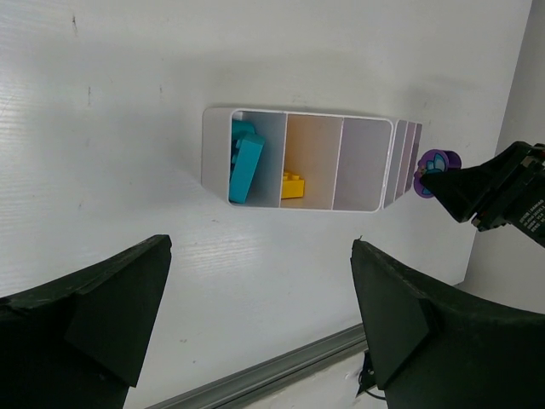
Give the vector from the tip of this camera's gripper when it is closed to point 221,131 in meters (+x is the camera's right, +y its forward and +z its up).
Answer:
(-0.042, 0.170, 0.089)

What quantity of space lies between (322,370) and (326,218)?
288 mm

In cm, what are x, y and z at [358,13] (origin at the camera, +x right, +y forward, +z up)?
(11.4, 43.6, 25.5)

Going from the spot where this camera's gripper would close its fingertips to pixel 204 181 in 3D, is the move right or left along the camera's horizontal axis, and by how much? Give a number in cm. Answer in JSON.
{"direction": "left", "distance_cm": 6.9}

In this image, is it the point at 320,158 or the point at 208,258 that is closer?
the point at 320,158

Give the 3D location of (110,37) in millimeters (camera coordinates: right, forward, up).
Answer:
(-145, 295, 151)

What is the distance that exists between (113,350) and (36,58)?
0.28 meters

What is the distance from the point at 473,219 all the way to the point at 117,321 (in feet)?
1.26

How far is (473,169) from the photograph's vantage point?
36.5 centimetres

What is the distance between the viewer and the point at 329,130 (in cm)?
33.5

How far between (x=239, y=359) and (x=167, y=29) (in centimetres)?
42.8

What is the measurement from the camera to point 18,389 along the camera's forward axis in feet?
0.21

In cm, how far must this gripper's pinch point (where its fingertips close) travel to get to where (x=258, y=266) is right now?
31.4

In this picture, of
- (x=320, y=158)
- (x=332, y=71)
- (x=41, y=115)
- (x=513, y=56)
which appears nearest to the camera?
(x=41, y=115)

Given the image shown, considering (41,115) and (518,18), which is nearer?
(41,115)

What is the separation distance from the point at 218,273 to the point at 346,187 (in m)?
0.19

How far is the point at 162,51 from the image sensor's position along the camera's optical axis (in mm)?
321

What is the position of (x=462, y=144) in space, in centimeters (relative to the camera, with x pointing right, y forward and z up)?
(37.7, 65.7, 12.5)

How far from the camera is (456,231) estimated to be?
73.7 cm

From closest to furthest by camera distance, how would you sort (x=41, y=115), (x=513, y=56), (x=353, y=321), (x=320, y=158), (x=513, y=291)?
(x=41, y=115), (x=320, y=158), (x=353, y=321), (x=513, y=56), (x=513, y=291)

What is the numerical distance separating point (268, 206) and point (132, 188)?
140 millimetres

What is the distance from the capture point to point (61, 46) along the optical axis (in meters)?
0.28

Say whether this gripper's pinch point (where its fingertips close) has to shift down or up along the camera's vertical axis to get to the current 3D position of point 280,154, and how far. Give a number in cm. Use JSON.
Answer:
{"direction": "up", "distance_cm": 6.7}

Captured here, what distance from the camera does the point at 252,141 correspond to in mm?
310

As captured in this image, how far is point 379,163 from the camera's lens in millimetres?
346

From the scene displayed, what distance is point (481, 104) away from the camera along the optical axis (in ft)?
2.15

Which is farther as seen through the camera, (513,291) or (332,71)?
(513,291)
